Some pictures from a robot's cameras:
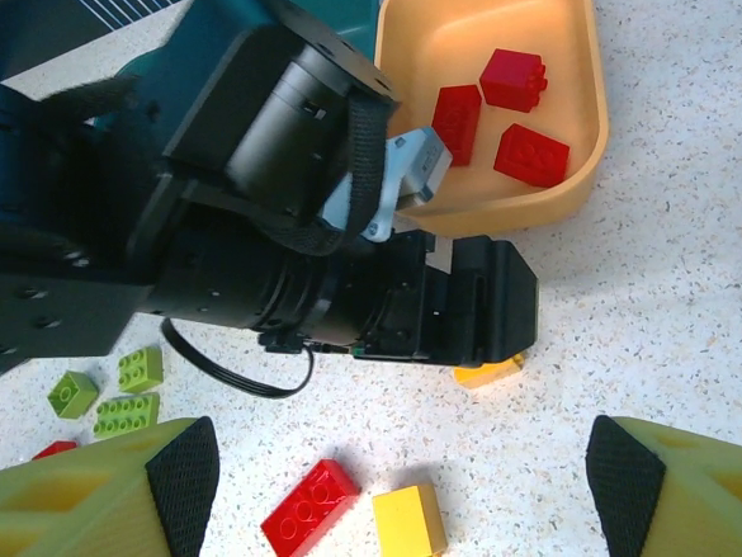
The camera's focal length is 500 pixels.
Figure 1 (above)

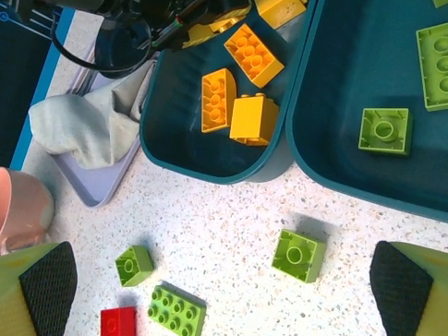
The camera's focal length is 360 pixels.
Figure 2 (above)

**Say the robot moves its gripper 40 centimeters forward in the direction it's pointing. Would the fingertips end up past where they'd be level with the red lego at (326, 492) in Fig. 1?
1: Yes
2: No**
1

